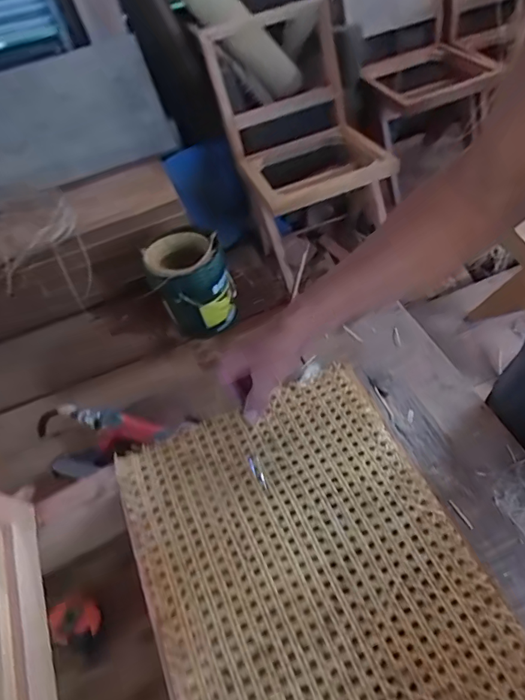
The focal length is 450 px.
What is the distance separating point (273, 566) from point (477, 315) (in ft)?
4.727

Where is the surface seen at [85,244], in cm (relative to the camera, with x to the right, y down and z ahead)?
(-60.7, -34.7, 172.0)

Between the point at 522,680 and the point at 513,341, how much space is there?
1498mm

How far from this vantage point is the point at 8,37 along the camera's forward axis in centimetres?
167.3

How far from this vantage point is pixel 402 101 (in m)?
2.192

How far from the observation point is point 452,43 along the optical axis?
231.6cm

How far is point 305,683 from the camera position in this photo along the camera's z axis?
340 millimetres

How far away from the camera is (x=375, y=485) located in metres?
0.452

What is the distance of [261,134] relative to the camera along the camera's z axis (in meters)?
1.856

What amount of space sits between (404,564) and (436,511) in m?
0.065

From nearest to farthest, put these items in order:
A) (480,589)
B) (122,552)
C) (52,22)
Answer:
1. (480,589)
2. (122,552)
3. (52,22)

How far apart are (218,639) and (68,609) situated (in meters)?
0.242

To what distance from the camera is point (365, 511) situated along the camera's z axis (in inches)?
17.08

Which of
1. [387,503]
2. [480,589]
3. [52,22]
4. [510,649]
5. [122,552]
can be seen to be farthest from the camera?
[52,22]

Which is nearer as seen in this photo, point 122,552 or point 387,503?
point 387,503

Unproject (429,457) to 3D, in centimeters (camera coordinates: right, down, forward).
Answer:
(20.3, 13.3, 50.7)

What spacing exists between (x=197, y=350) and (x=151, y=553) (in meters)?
1.330

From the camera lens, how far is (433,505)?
0.428 metres

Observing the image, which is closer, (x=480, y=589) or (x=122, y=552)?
(x=480, y=589)

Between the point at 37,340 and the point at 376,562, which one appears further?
the point at 37,340

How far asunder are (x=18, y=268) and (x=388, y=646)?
164.6 cm

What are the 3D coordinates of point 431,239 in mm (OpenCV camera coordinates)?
(159, -99, 417)

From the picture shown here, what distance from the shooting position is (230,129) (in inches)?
73.22
